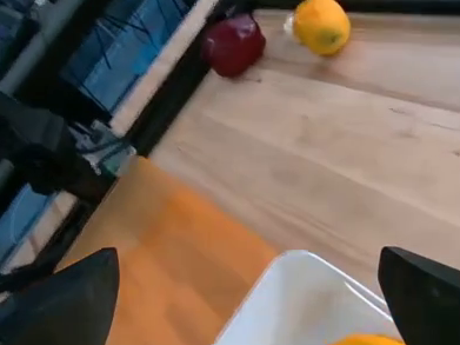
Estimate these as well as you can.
Seen from the wrist camera, if a straight sideways move brings the gripper against the yellow lemon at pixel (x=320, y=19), which side of the yellow lemon, left or right, stays untouched?
right
Would a gripper entering from the left border of the photo reach the yellow lemon sooner than one entering from the right border?
no
